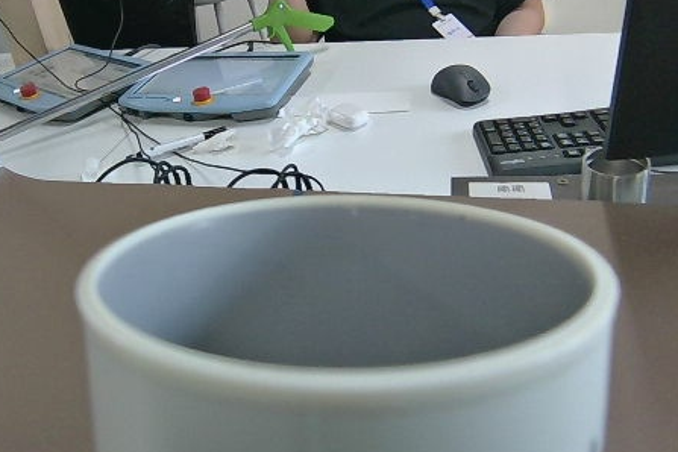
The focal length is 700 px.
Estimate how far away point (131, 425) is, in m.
0.074
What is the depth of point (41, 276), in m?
0.660
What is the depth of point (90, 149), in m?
1.121
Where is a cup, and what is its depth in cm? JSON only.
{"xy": [612, 181], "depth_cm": 63.6}
